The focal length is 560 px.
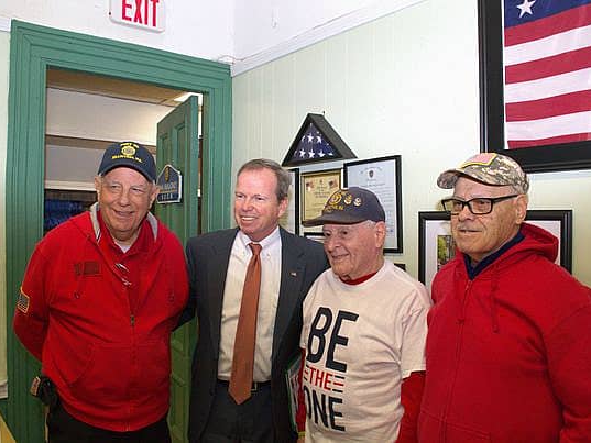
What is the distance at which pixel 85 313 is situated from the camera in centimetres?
183

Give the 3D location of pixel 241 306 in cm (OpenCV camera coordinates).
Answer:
(-19, 30, 196)

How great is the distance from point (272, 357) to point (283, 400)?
0.16m

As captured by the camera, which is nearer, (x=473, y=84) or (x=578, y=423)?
(x=578, y=423)

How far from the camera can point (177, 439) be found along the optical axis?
10.7 ft

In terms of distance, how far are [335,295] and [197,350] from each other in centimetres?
61

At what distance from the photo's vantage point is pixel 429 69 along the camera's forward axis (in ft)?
6.71

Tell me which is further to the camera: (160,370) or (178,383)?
(178,383)

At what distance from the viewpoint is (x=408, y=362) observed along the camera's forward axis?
61.7 inches

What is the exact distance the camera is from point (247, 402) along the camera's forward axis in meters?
1.93

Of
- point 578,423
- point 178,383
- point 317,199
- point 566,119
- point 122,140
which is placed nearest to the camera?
point 578,423

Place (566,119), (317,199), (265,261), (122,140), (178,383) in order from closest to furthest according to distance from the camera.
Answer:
(566,119)
(265,261)
(317,199)
(178,383)
(122,140)

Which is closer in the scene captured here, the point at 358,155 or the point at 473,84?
the point at 473,84

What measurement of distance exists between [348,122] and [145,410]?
141 centimetres

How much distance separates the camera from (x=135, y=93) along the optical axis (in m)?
5.00

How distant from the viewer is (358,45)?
237 centimetres

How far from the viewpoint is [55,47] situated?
273cm

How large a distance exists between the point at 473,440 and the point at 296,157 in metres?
1.61

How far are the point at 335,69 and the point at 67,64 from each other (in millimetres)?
1354

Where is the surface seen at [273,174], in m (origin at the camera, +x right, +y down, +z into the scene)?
(-0.08, -0.17, 2.02)

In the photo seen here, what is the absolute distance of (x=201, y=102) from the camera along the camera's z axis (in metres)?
3.34

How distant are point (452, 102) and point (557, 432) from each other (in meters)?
1.14

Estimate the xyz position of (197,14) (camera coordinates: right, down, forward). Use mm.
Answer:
(-567, -1196, 3202)
